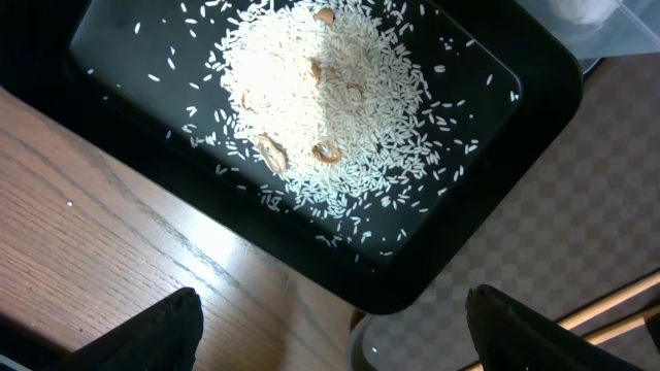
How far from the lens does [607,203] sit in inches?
9.41

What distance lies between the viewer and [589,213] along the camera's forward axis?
24.1 cm

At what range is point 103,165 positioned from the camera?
0.220 meters

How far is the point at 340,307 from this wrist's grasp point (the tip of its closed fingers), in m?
0.171

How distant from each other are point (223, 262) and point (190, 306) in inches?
6.24

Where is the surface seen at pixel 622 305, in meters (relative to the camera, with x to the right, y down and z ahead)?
(0.229, 0.095, 0.262)

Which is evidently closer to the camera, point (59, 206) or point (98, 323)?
point (59, 206)

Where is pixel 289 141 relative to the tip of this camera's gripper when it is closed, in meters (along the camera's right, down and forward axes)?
(-0.027, -0.062, 0.121)

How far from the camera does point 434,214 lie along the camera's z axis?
23.4cm

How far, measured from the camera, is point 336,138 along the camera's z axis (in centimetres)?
21.7

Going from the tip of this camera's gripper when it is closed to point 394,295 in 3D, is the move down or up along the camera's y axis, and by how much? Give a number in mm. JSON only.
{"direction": "down", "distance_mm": 38}

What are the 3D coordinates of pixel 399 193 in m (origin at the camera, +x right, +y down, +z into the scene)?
(0.046, 0.005, 0.230)

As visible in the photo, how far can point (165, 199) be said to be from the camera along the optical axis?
22.7cm

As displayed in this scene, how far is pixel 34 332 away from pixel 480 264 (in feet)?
1.108

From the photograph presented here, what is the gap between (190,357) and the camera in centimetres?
9.0

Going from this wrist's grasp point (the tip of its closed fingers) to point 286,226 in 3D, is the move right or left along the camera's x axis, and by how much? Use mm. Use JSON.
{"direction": "left", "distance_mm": 31}

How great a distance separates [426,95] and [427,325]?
173mm

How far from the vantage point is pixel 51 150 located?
0.216 metres

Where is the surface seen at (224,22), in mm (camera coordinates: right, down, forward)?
(-65, -98, 198)

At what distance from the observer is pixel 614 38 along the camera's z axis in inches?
7.39

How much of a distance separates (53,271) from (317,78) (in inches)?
9.15

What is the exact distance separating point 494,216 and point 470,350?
114mm

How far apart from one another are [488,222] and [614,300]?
0.423ft

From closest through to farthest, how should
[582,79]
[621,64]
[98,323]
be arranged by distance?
[582,79] → [621,64] → [98,323]

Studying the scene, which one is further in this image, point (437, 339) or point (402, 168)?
point (437, 339)

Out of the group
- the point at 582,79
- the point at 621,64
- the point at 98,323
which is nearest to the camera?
the point at 582,79
